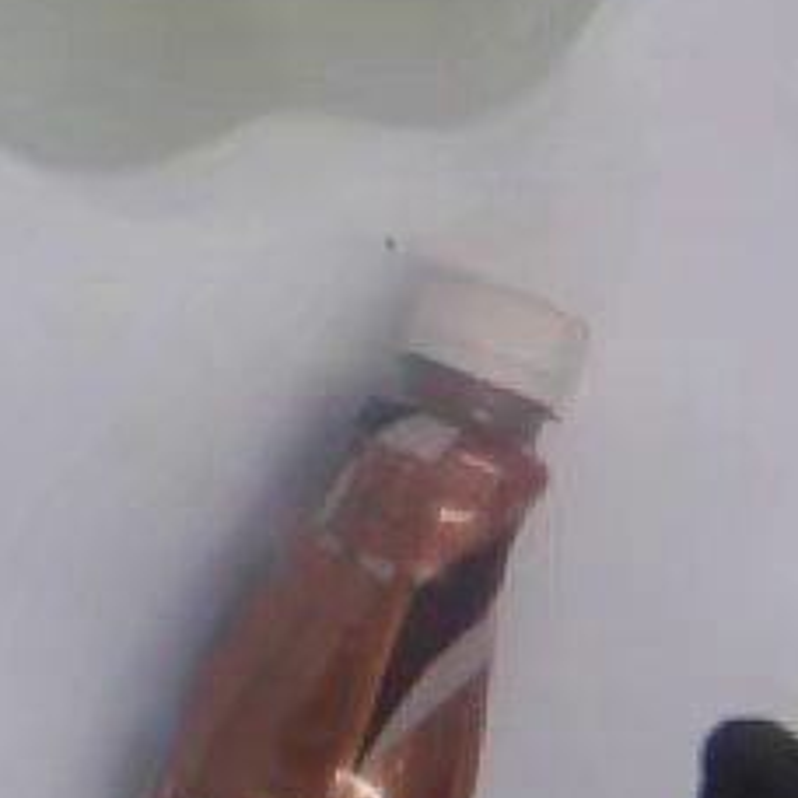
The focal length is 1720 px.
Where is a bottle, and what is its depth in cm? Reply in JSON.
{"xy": [320, 747], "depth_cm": 30.0}
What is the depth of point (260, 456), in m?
0.348
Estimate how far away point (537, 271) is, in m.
0.348
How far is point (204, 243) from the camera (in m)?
0.343
